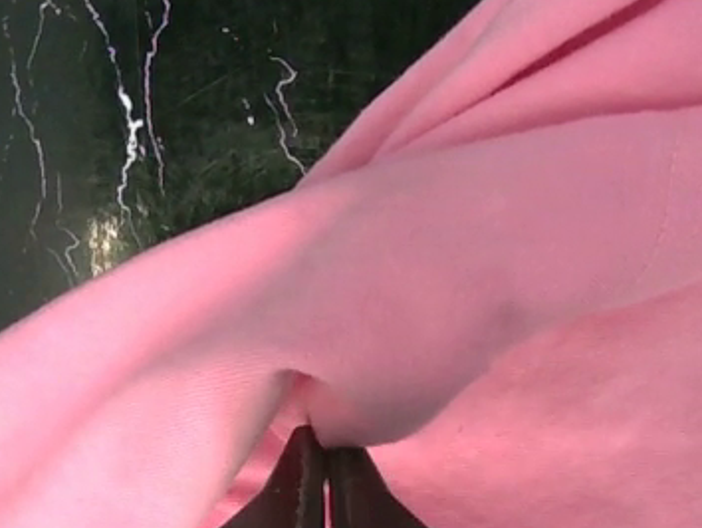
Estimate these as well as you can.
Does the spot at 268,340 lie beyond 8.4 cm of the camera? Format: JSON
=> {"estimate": true}
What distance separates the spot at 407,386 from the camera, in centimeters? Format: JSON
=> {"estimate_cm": 14.1}
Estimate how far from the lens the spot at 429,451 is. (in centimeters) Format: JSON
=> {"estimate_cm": 16.8}
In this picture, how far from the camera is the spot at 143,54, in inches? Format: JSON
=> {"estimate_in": 7.0}
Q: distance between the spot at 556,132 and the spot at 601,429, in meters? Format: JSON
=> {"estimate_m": 0.062}
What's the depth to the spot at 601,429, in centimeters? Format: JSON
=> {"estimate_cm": 15.6}
